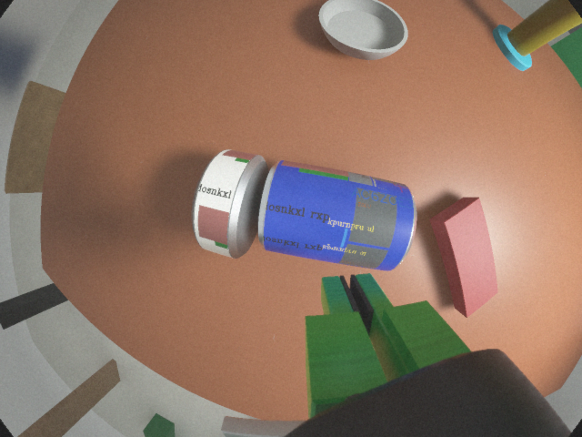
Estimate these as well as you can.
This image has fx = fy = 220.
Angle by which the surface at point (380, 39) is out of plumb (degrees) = 90 degrees
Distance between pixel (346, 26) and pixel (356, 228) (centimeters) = 23.7 cm
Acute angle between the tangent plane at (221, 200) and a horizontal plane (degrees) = 5 degrees
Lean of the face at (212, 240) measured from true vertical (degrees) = 53 degrees
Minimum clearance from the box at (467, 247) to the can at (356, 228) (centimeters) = 5.2 cm
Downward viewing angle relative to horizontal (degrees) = 83 degrees
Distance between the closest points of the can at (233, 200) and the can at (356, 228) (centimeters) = 0.8 cm
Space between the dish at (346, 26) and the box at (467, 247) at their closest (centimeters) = 17.4 cm
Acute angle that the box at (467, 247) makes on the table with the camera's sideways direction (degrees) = 62 degrees
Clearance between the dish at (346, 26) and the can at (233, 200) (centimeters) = 14.7 cm
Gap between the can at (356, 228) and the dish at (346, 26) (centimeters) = 13.3 cm
